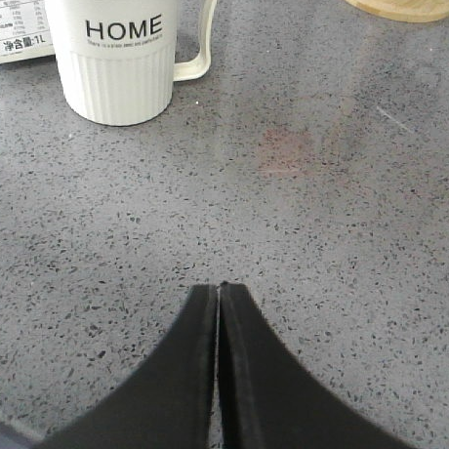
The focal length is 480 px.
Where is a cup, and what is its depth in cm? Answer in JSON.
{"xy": [120, 49], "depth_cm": 28.3}
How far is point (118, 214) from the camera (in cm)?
28.2
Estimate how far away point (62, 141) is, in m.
0.314
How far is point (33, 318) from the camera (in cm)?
23.6
